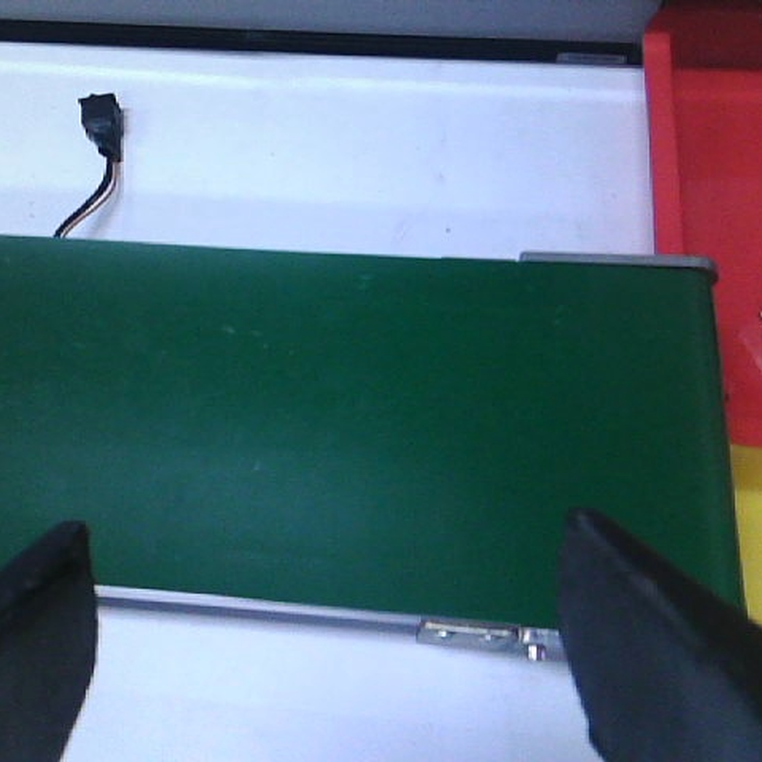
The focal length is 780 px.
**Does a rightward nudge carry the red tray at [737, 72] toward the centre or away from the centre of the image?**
away from the centre

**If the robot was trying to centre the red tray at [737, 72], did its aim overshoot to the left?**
yes

